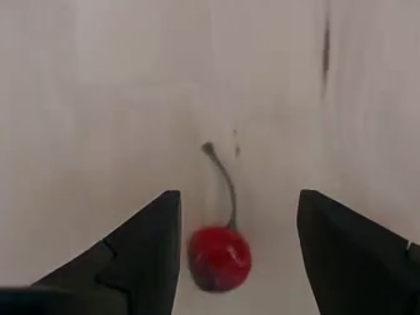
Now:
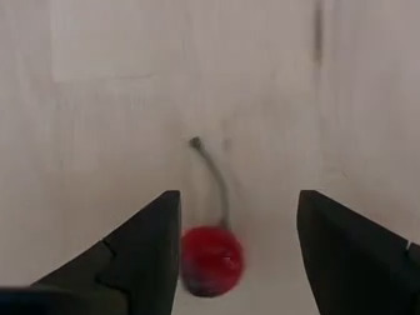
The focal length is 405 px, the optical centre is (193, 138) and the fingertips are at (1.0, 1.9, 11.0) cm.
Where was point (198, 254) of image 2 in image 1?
[207, 252]
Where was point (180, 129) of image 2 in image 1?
[194, 134]
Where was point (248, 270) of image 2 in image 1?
[254, 268]
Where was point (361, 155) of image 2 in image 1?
[362, 165]
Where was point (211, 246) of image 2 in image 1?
[220, 245]
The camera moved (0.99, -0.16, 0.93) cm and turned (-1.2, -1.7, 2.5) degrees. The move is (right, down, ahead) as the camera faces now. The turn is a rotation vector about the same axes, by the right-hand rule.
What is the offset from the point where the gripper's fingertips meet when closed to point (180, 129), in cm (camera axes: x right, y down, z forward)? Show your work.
Match in image 1: (194, 134)
Lens distortion: small
With the camera's turn undone = (194, 134) rotated by (1.2, 1.7, -2.5) degrees = (206, 125)
Parallax in x = 206 - 180 = 26 px
Pixels from centre = 206 - 193 = 13 px
Depth = (focal length × move right - pixels from centre × move ahead) / parallax = (405 × 0.99 - 13 × 0.93) / 26 = (400.95 - 12.09) / 26 = 388.86 / 26 = 15.0 cm
Right of the camera = (x - centre x) × depth / focal length = (180 - 193) × 15.0 / 405 = -0.5 cm
Down from the camera = (y - centre y) × depth / focal length = (129 - 138) × 15.0 / 405 = -0.3 cm
From the fingertips = (right, down, depth) - fingertips = (-0.5, -0.3, 15.0) - (1.0, 1.9, 11.0) = (-1.5, -2.2, 4.0) cm
Is that point where the fingertips would close? no
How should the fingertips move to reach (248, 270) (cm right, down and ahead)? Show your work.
Match in image 1: (254, 268)
Lens distortion: small
With the camera's turn undone = (254, 268) rotated by (1.2, 1.7, -2.5) degrees = (271, 256)
Parallax in x = 271 - 248 = 23 px
Pixels from centre = 271 - 193 = 78 px
Depth = (focal length × move right - pixels from centre × move ahead) / parallax = (405 × 0.99 - 78 × 0.93) / 23 = (400.95 - 72.54) / 23 = 328.41 / 23 = 14.3 cm
Right of the camera = (x - centre x) × depth / focal length = (248 - 193) × 14.3 / 405 = 1.9 cm
Down from the camera = (y - centre y) × depth / focal length = (270 - 138) × 14.3 / 405 = 4.7 cm
From the fingertips = (right, down, depth) - fingertips = (1.9, 4.7, 14.3) - (1.0, 1.9, 11.0) = (0.9, 2.8, 3.3) cm
Is that point where the fingertips would close? no
